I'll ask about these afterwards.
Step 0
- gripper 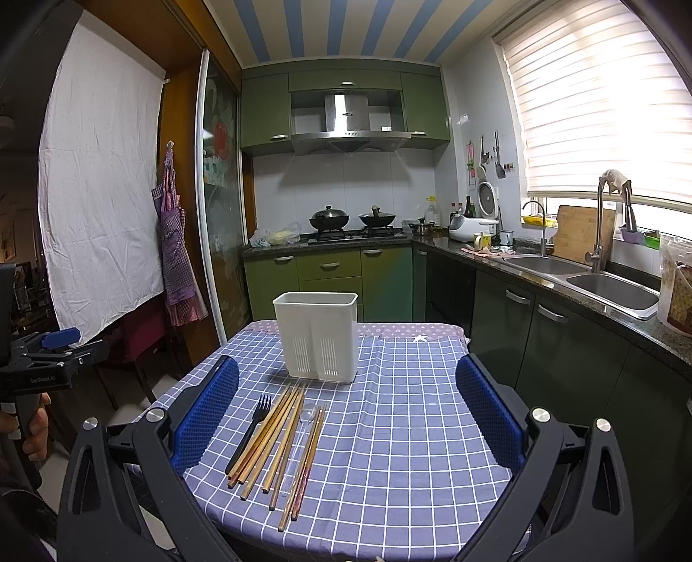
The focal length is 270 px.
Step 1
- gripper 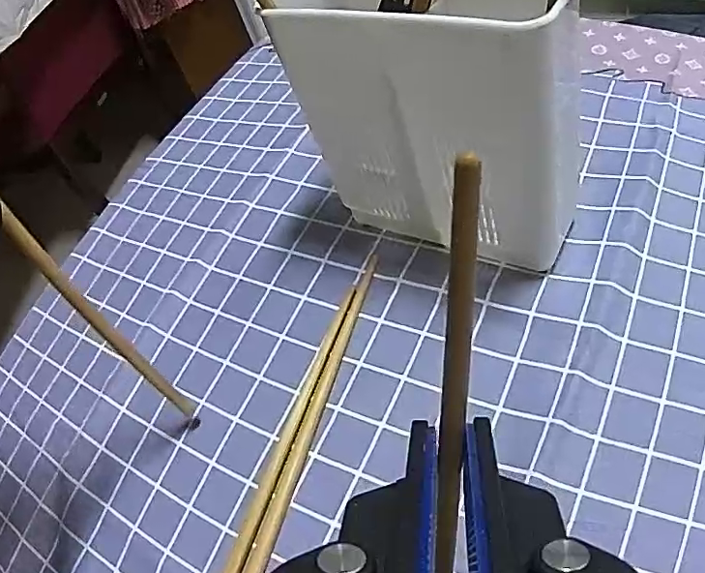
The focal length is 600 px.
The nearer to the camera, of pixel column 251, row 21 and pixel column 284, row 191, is pixel column 284, row 191.
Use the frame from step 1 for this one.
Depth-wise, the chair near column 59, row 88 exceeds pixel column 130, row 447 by 94.2 centimetres.
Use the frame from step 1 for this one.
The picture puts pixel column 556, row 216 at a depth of 28.6 centimetres.
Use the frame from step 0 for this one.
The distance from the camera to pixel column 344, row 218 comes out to 208.6 centimetres.
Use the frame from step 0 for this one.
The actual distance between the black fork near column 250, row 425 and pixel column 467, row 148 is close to 231.9 centimetres.
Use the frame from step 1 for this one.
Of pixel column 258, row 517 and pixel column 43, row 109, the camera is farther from pixel column 43, row 109.
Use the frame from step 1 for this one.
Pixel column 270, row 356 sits 33.8 centimetres from the camera.
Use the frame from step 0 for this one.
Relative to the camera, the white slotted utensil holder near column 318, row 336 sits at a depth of 45.6 centimetres.
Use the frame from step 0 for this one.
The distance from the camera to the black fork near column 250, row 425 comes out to 36.6 centimetres.
